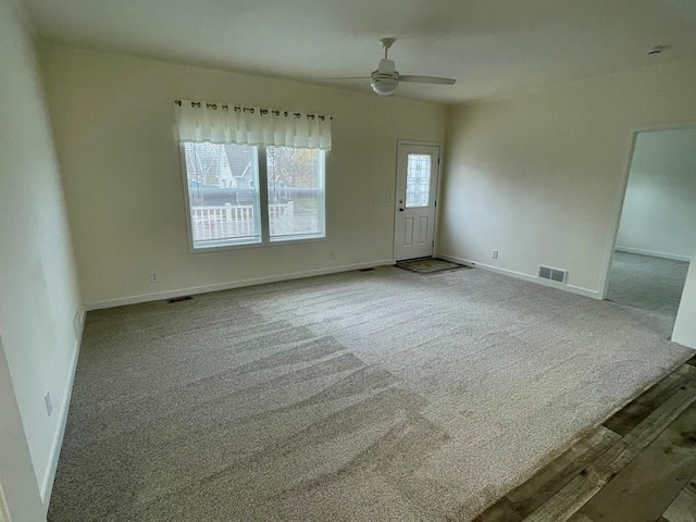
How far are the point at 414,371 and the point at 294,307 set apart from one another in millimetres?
1774

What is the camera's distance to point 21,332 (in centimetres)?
161

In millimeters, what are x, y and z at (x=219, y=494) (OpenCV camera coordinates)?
(-611, 1106, 1657)

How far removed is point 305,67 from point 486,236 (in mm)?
3722

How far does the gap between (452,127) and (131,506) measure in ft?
20.4

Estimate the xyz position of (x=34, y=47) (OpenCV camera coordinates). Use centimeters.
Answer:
(-266, -181, 296)

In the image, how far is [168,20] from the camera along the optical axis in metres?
2.69

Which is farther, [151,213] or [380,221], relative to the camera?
[380,221]

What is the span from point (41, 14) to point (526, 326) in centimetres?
494

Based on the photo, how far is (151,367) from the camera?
9.02ft

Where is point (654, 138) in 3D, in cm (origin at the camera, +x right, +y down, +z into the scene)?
(581, -232, 663)

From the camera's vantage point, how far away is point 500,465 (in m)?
1.85

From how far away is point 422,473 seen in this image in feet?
5.87

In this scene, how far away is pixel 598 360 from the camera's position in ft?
9.52

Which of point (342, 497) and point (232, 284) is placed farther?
point (232, 284)

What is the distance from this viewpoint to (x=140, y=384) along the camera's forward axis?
2527 millimetres

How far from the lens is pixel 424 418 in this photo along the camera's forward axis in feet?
7.20

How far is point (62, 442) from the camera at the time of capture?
77.6 inches

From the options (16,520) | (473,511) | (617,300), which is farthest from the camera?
(617,300)

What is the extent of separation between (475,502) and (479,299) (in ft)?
9.78

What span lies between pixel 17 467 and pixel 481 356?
286 cm

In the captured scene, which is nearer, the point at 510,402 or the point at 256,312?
the point at 510,402

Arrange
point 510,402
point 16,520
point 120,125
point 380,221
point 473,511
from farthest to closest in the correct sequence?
point 380,221 > point 120,125 > point 510,402 > point 473,511 > point 16,520
